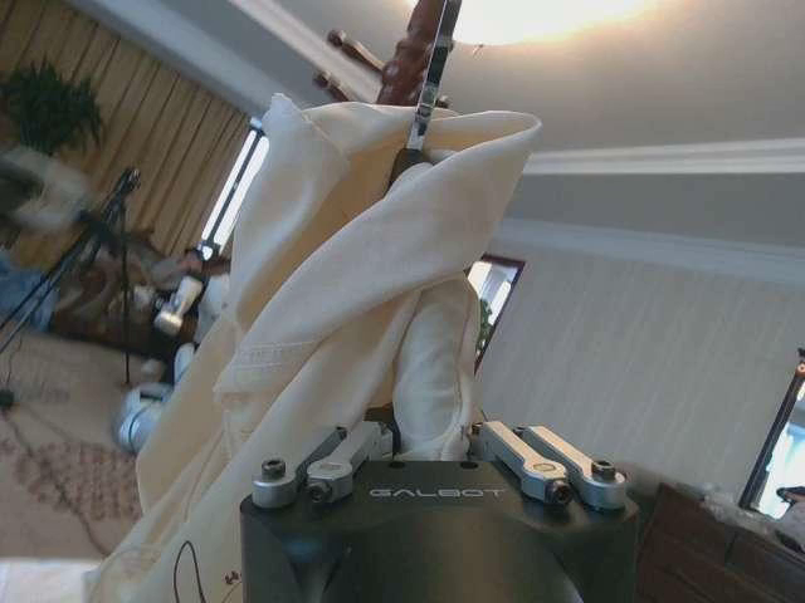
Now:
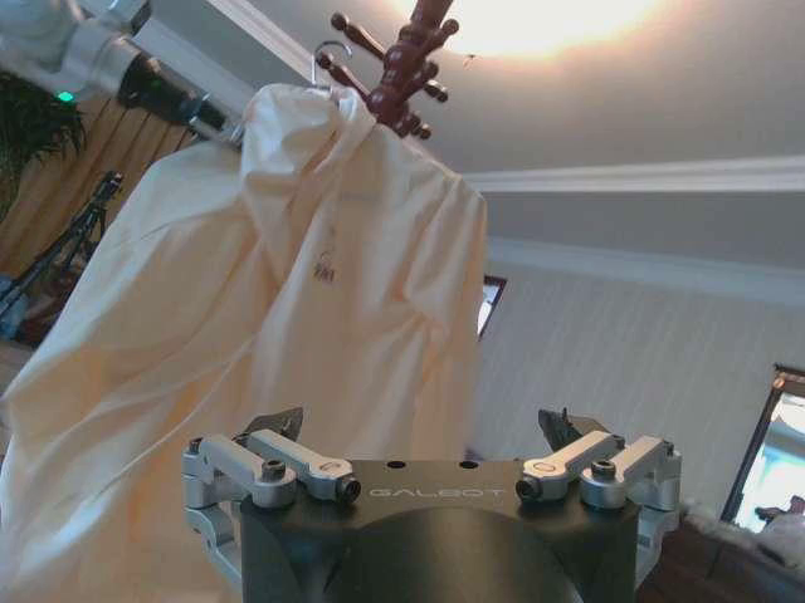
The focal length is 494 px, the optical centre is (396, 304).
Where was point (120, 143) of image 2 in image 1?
[138, 134]
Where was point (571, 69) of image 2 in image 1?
[587, 50]
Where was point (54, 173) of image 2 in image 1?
[76, 167]
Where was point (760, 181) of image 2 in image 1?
[786, 161]
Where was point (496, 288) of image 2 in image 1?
[515, 269]
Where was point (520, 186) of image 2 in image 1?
[537, 167]
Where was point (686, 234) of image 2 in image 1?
[708, 214]
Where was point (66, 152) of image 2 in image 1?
[86, 145]
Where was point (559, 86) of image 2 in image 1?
[574, 66]
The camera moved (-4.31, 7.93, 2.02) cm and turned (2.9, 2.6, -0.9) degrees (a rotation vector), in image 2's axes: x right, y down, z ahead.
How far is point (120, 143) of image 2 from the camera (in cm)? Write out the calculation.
In image 1: (138, 134)
Lens distortion: small
With the camera's turn undone = (138, 134) rotated by (-2.9, -2.6, 0.9) degrees = (116, 153)
Shift in y = 153 - 143 = 10 px
Pixels from centre = 153 - 304 = -151 px
Depth = (focal length * move down - pixels from centre * move ahead) / shift = (494 * 7.93 - (-151) * 2.02) / 10 = (3917.42 - (-305.02)) / 10 = 4222.44 / 10 = 422.2 cm
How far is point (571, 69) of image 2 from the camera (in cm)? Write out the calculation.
In image 1: (587, 50)
Lens distortion: small
With the camera's turn undone = (587, 50) rotated by (-2.9, -2.6, 0.9) degrees = (561, 87)
Shift in y = 87 - 69 = 18 px
Pixels from centre = 87 - 304 = -217 px
Depth = (focal length * move down - pixels from centre * move ahead) / shift = (494 * 7.93 - (-217) * 2.02) / 18 = (3917.42 - (-438.34)) / 18 = 4355.76 / 18 = 242.0 cm
